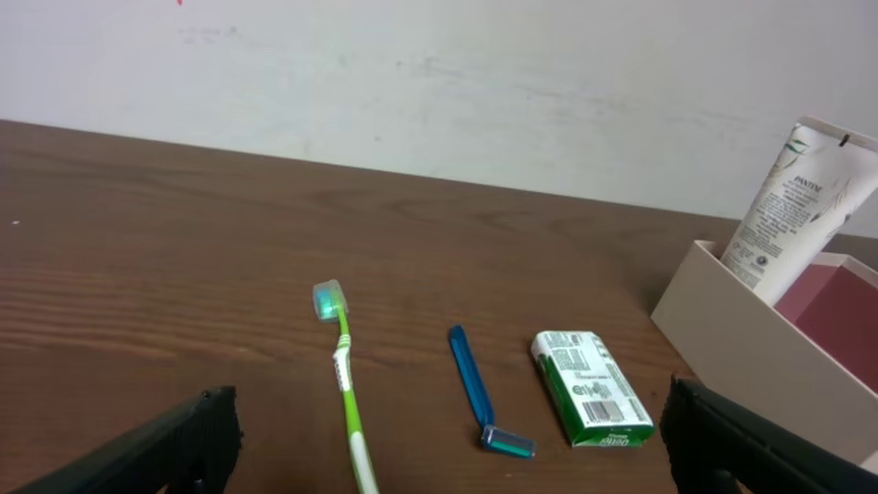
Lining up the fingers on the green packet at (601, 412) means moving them 10 centimetres right and 15 centimetres down.
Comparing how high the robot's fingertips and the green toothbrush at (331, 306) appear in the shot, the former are lower.
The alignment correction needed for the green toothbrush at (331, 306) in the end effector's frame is 9 centimetres left and 12 centimetres down.
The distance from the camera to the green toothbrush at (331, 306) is 34 centimetres.
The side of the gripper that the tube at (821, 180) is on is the right.
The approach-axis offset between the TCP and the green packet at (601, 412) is 14 centimetres.
